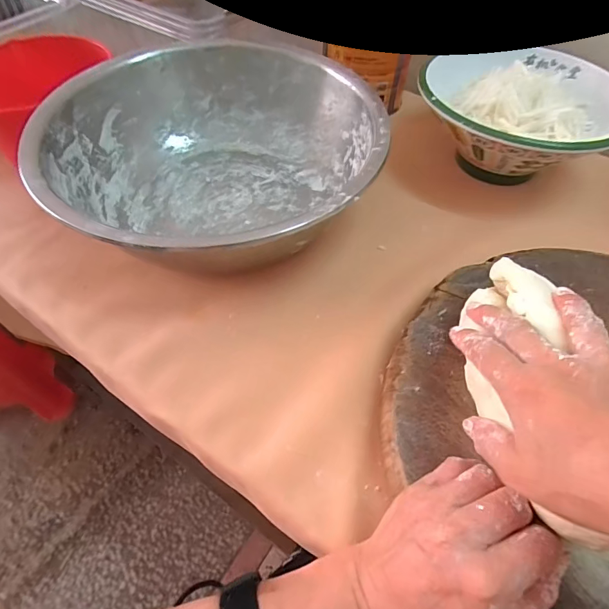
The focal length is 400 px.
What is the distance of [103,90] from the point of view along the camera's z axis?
1.500 ft

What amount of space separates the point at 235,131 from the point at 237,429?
40.7cm

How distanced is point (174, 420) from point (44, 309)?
18.3 centimetres

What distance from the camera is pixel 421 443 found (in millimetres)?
276

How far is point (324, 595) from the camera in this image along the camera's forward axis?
22.4 centimetres

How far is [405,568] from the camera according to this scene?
210 millimetres

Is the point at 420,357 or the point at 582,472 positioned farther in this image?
the point at 420,357

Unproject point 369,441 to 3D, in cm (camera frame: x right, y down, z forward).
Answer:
(5.1, 10.8, 31.4)

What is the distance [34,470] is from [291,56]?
1.067 meters

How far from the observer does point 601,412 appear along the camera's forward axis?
0.180 m

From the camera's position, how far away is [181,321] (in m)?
0.376

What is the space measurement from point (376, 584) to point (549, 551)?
0.294 ft

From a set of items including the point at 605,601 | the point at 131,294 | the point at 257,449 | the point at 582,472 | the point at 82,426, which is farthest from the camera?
the point at 82,426

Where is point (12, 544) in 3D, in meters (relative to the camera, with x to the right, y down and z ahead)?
(-0.641, 0.527, 0.878)

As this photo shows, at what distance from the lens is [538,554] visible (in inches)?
7.73

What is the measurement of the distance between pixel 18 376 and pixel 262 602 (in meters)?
1.012

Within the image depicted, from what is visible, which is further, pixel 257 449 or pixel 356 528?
pixel 257 449

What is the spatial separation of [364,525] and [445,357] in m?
0.137

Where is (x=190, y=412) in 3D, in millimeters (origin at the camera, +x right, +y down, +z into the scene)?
(-92, 88, 325)

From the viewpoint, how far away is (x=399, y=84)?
0.575 metres

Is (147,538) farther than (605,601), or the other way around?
(147,538)

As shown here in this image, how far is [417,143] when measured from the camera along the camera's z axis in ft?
1.853

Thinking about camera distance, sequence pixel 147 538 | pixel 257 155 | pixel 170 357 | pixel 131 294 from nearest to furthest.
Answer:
pixel 170 357
pixel 131 294
pixel 257 155
pixel 147 538
